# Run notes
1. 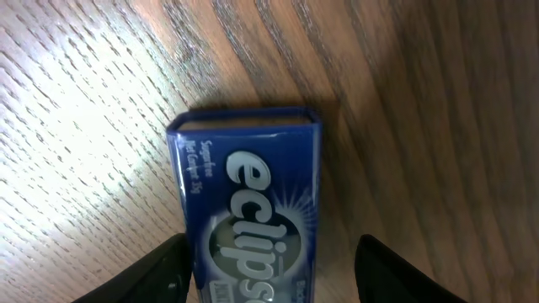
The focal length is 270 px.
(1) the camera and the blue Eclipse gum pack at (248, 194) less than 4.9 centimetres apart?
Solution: No.
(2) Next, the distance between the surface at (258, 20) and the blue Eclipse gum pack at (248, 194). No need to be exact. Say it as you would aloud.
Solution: Five centimetres.
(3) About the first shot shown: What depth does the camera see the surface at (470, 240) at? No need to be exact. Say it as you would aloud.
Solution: Eleven centimetres.
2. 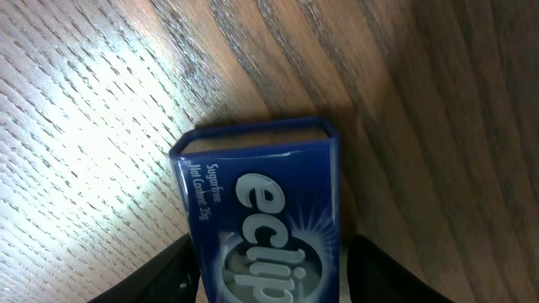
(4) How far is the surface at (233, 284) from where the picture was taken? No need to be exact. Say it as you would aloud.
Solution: Seven centimetres.
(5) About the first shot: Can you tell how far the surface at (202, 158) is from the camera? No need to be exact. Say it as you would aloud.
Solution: Seven centimetres.
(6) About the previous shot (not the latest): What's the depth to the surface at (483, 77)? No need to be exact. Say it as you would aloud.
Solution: Nine centimetres.
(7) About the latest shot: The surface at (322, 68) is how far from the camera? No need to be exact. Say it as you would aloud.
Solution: Seven centimetres.
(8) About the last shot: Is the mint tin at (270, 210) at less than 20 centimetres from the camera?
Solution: Yes.
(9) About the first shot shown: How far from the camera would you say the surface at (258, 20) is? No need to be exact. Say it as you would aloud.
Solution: Eight centimetres.
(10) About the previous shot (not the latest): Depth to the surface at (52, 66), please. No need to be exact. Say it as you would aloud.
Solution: Eight centimetres.
